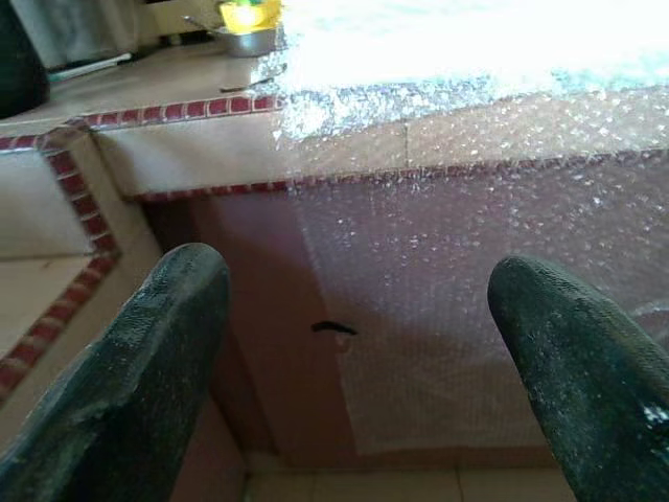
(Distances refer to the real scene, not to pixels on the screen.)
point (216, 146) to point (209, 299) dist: 0.314 meters.
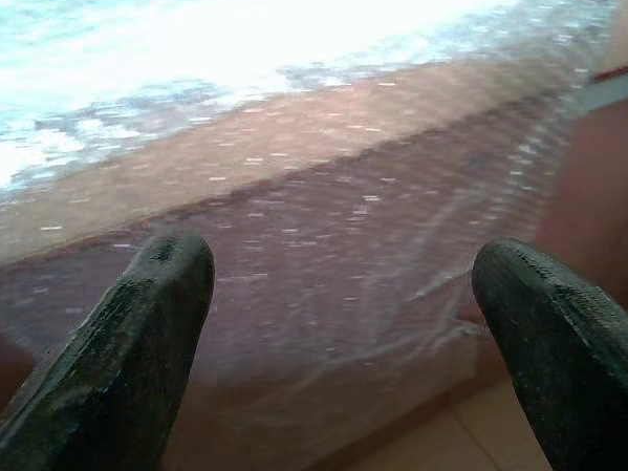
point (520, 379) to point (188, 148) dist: 0.217 meters.
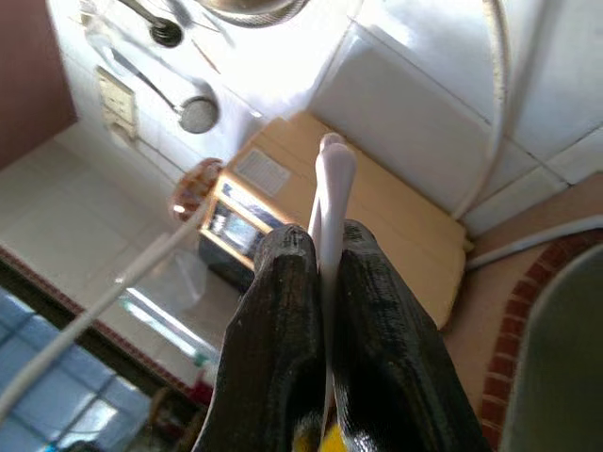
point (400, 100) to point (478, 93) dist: 0.081 meters.
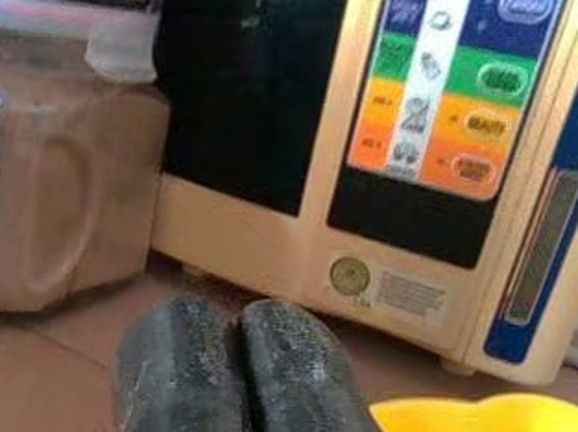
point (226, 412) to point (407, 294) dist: 0.301 meters.
